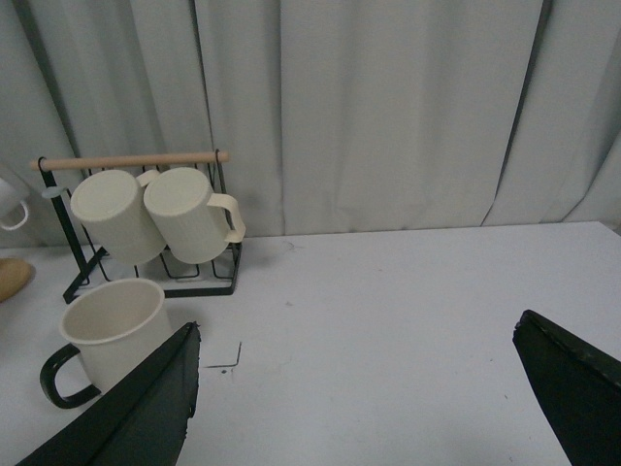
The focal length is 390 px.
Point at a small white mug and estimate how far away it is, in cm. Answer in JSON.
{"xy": [107, 201], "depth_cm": 42.6}
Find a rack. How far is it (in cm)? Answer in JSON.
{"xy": [212, 160], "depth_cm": 49.4}
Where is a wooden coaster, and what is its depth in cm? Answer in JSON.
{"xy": [16, 271], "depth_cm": 56.5}
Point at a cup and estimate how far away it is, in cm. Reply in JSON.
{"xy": [117, 322], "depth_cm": 42.1}
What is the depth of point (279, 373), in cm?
41.1
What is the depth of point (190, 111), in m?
0.51
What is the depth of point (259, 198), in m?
0.61
